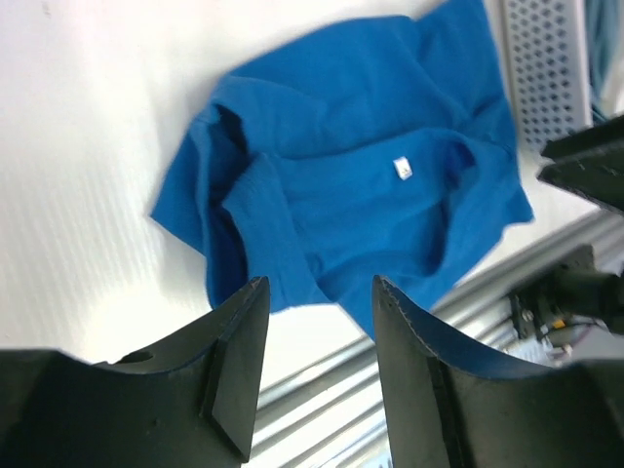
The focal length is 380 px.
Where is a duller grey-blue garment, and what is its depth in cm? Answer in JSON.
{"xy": [347, 158], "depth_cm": 28.9}
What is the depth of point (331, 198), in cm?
28.2
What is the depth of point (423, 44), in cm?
33.5
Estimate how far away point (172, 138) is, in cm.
24.5
